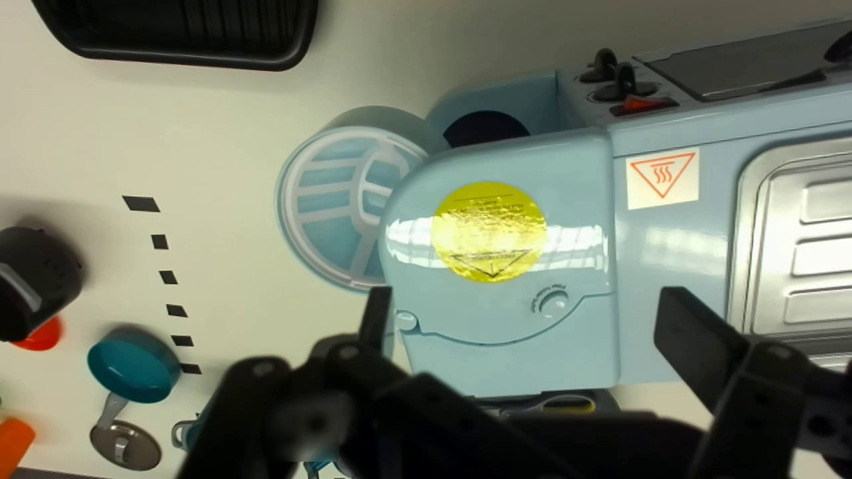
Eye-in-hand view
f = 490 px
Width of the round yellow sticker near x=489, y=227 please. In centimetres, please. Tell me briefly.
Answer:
Around 6.5 cm across.
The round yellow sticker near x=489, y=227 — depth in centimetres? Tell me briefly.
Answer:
27.7 cm.
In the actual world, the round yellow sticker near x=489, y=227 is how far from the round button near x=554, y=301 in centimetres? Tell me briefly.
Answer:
I get 6.2 cm.
